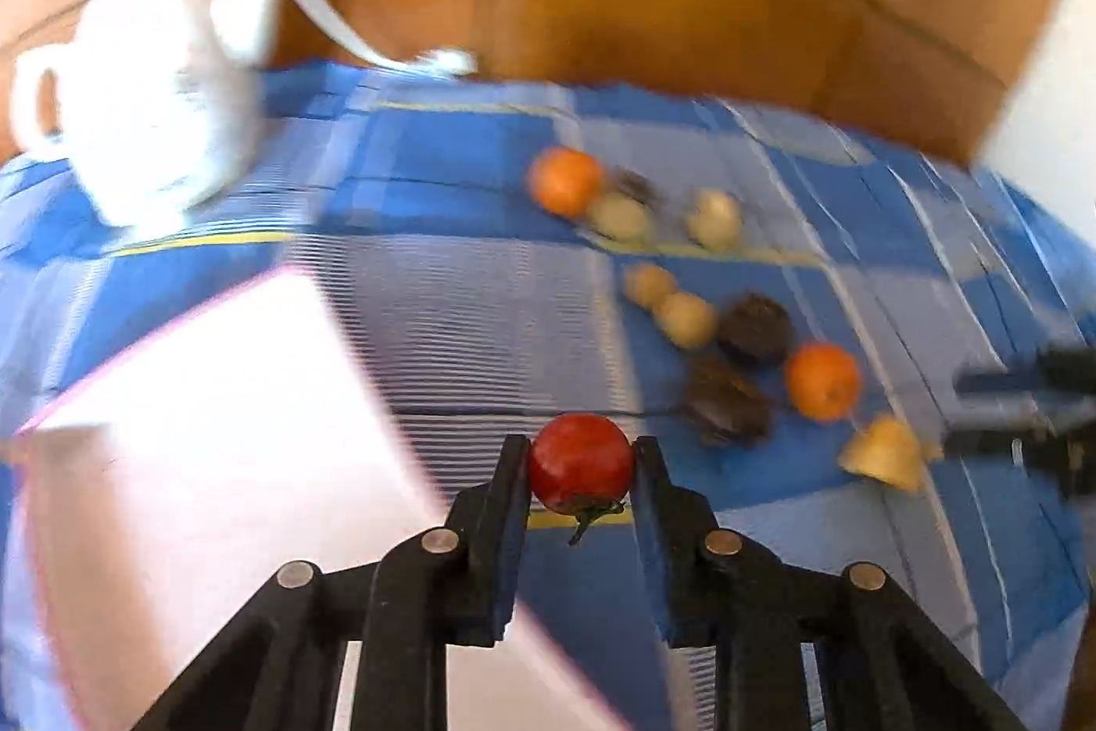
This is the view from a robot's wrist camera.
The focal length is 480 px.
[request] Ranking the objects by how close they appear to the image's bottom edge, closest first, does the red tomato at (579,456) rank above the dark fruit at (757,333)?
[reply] yes
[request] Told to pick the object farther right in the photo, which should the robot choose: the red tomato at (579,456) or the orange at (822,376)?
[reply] the orange
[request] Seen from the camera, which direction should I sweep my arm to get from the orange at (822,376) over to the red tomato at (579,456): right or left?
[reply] left
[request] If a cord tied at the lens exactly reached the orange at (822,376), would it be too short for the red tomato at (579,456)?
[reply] no
